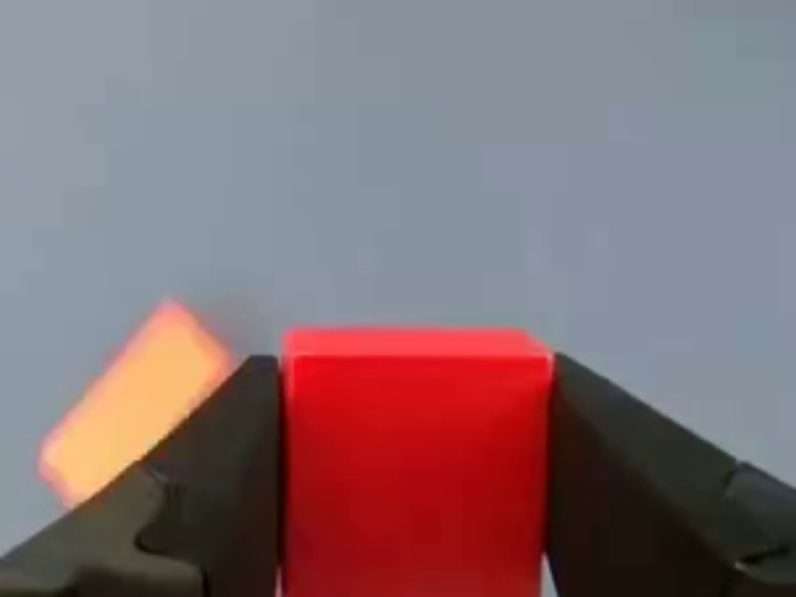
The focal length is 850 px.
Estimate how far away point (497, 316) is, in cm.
24.2
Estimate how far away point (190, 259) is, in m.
0.276
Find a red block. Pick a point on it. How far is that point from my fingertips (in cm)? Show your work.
Where the fingertips would meet: at (402, 388), depth: about 10.9 cm
Red block: at (416, 406), depth: about 8.9 cm
Ahead = object depth - fingertip depth = 8.9 - 10.9 = -2.0 cm
Right of the fingertips: about 0.0 cm
Down from the fingertips: about -0.1 cm
Distance = sqrt(ahead^2 + right^2 + down^2) = sqrt((-2.0)^2 + 0.0^2 + (-0.1)^2) = 2.0 cm
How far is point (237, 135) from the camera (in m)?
0.288
